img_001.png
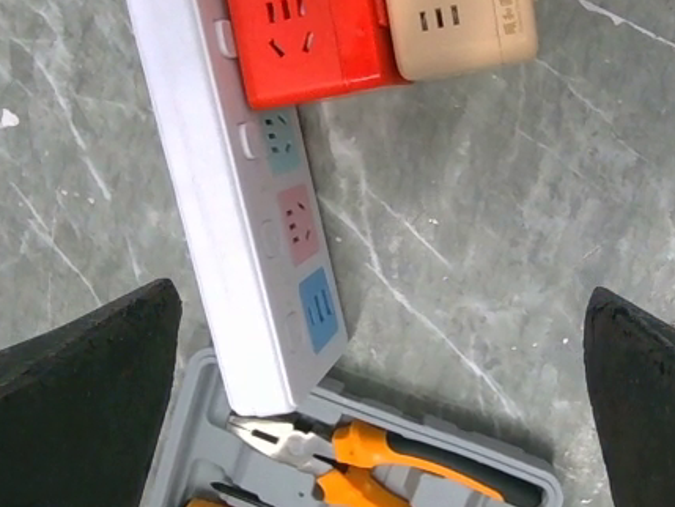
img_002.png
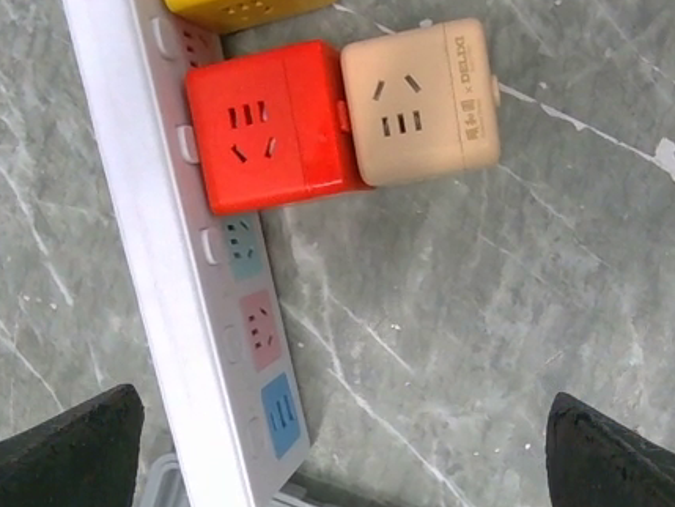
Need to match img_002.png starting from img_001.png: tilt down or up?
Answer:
up
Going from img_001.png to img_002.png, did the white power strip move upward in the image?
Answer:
no
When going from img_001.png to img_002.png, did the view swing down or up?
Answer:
up
